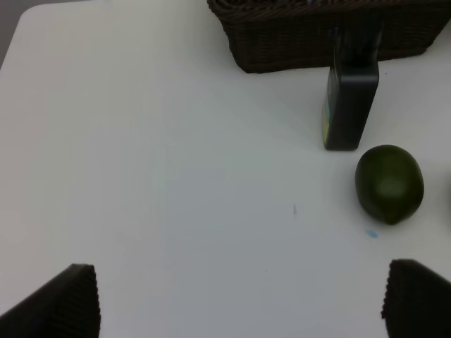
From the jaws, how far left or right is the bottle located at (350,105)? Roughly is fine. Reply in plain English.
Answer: About 11 cm right, I think.
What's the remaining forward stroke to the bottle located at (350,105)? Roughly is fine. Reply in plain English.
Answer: 28 cm ahead.
